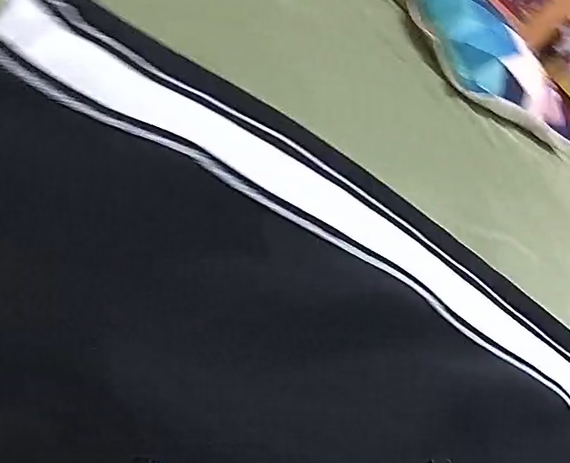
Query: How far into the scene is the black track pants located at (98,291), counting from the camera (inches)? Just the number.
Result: 6.9
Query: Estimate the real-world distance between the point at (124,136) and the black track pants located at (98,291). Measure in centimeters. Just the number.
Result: 8.3
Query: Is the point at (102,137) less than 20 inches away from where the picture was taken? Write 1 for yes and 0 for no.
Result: 1
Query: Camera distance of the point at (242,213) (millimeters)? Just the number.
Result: 241
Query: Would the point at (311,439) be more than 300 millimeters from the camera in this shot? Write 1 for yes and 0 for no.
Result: 0
